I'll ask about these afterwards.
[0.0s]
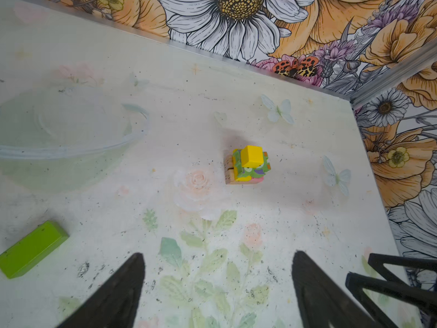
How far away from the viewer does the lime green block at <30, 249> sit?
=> 23.9 centimeters.
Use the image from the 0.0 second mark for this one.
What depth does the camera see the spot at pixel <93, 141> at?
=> 33.0 centimeters.
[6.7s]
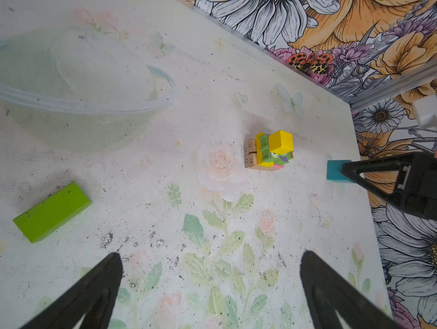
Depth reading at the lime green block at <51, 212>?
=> 19.5 centimeters.
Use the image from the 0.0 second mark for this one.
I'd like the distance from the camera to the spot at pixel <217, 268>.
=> 33.6 centimeters.
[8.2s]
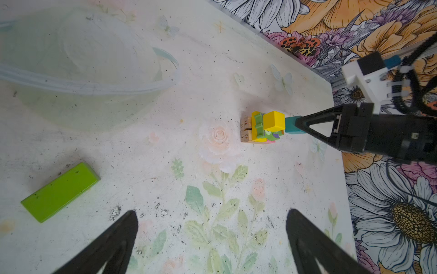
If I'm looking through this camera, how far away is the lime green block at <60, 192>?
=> 17.5 centimeters.
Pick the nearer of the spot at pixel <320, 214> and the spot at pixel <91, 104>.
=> The spot at pixel <91, 104>.
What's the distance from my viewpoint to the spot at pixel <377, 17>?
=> 44.5 centimeters.
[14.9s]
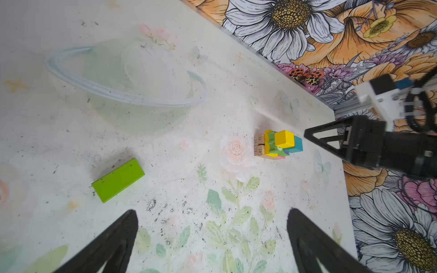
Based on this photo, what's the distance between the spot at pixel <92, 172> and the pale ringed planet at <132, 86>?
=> 15.1 centimeters.
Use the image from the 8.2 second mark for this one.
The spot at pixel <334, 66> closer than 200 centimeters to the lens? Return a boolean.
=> True
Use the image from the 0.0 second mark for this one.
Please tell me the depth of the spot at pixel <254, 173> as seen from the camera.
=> 35.5 centimeters.
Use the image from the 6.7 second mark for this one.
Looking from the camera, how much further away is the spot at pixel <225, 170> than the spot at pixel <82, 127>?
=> 10.6 centimeters.
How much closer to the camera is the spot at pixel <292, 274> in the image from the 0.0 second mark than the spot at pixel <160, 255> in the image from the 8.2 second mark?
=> 13.7 centimeters.
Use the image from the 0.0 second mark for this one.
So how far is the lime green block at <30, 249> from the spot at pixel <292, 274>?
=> 31.2 centimeters.
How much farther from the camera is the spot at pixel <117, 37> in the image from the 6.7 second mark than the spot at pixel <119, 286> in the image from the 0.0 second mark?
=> 23.2 centimeters.
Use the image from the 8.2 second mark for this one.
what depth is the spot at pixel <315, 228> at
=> 7.6 centimeters.
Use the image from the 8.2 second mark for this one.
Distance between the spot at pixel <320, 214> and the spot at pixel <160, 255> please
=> 46.5 centimeters.
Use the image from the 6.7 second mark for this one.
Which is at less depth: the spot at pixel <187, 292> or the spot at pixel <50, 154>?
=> The spot at pixel <50, 154>.
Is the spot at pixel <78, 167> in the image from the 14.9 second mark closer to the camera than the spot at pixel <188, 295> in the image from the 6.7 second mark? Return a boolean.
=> True
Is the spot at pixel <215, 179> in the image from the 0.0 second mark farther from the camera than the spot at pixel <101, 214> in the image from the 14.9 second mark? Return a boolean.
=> True
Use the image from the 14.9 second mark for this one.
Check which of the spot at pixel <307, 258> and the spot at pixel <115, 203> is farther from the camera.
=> The spot at pixel <115, 203>.
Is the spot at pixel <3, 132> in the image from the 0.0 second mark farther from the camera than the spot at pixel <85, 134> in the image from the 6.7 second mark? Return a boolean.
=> True
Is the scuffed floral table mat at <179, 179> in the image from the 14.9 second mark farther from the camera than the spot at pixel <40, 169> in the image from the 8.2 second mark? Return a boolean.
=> True
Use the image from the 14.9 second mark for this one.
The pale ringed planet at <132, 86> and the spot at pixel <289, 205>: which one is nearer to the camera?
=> The pale ringed planet at <132, 86>.
